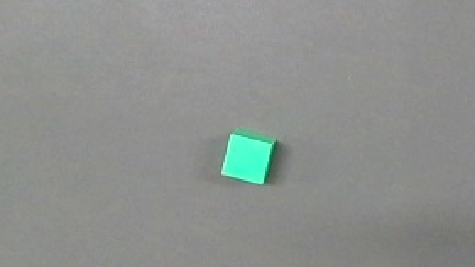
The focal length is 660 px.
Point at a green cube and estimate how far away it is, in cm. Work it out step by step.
Location: (247, 158)
Edges: (242, 180), (253, 134)
Apparent size = sqrt((253 - 242)^2 + (180 - 134)^2) = 47 px
Physical size: about 3.9 cm
Depth = focal length * physical size / apparent size = 660 * 3.9 / 47 = 54.8 cm
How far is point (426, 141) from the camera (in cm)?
56.6
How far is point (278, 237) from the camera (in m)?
0.587
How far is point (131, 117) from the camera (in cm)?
56.8
